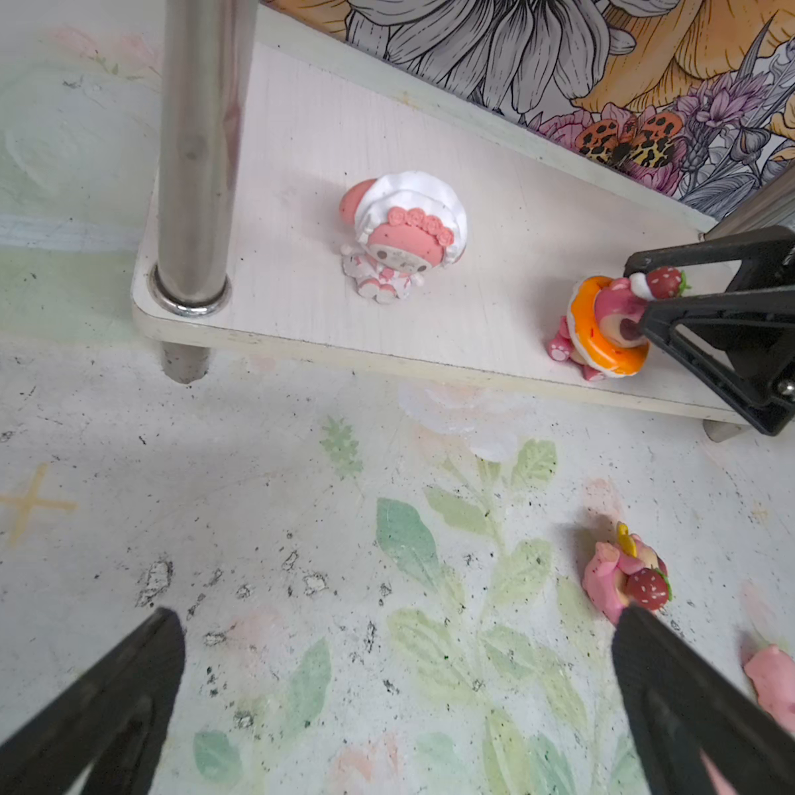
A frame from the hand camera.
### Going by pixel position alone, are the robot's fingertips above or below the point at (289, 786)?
above

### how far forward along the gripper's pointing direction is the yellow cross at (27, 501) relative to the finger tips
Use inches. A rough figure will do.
3

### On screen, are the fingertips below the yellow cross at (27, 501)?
yes

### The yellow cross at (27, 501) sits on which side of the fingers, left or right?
left

